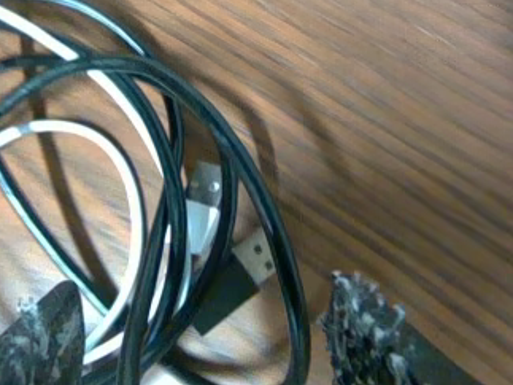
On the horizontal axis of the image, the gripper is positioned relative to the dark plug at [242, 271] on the left.
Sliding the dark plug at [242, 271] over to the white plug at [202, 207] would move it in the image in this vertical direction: up.
